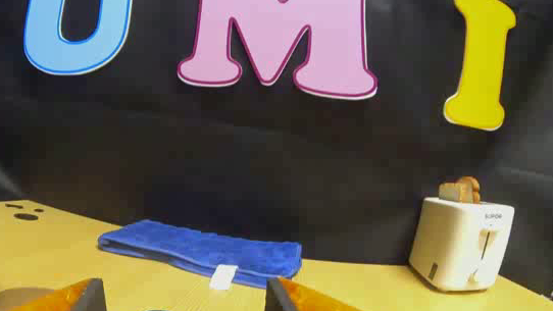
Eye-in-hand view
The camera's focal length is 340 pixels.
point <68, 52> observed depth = 22.3 inches.
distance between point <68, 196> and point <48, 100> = 10.4 inches.
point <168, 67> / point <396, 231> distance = 23.5 inches.
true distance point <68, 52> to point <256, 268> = 24.6 inches.
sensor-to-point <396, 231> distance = 25.1 inches.
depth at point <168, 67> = 23.2 inches.
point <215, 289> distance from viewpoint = 17.1 inches.
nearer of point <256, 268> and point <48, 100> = Point <256, 268>.
